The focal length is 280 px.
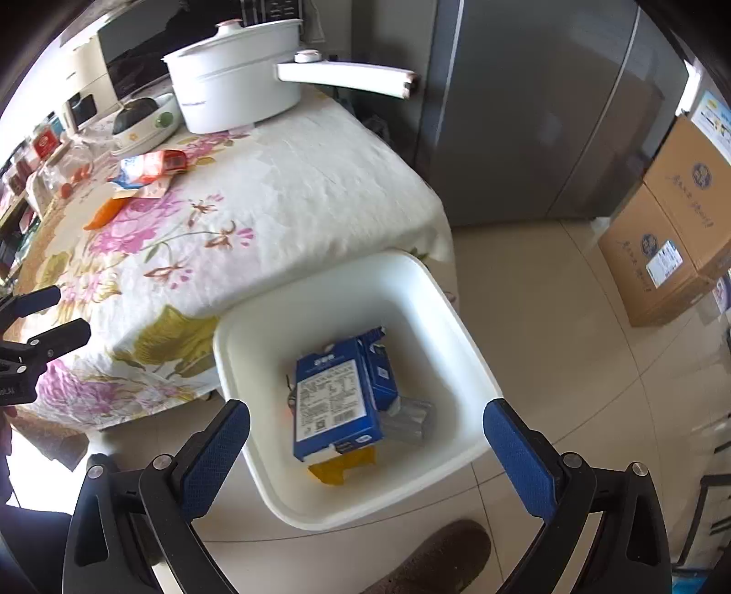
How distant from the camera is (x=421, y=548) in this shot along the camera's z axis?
1.176 feet

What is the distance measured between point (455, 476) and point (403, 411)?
189 mm

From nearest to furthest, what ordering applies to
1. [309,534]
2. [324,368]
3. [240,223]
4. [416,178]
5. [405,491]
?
[405,491], [240,223], [416,178], [324,368], [309,534]

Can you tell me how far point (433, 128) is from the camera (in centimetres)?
37.1

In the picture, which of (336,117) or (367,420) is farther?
(336,117)

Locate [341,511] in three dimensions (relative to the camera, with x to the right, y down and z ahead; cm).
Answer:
(-2.1, 15.2, 18.7)

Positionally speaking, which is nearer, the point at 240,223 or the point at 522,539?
the point at 240,223

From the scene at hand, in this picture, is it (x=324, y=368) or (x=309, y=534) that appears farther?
(x=309, y=534)

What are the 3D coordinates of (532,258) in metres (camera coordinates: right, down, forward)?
(0.426, -0.162, 0.629)

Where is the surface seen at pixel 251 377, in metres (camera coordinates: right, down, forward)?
(-0.127, 0.061, 0.286)

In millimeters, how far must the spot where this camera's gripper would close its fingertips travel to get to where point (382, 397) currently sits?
213

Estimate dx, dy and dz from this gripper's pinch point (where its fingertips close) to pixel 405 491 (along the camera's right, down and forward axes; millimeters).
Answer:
(29, 99, 64)

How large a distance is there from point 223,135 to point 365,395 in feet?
1.46

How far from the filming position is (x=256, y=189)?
0.27 meters

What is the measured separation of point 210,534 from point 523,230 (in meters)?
1.03

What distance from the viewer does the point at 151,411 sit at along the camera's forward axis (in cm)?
31.1

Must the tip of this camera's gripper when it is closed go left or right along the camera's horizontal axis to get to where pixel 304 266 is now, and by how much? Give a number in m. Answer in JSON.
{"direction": "left", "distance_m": 0.054}

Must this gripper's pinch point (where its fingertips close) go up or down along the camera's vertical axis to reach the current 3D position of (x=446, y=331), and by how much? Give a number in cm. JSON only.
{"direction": "up", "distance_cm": 2.6}

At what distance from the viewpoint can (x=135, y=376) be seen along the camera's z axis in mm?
231

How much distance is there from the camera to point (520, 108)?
0.32 m

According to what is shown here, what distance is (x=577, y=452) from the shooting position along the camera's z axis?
432mm

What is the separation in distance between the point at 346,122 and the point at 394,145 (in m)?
0.23

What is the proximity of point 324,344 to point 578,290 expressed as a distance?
671 mm

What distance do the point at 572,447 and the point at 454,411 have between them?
39.8 cm

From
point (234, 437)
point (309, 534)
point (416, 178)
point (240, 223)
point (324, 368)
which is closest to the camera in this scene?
point (234, 437)

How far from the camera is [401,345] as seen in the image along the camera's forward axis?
0.40 metres

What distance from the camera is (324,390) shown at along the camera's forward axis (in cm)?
30.8
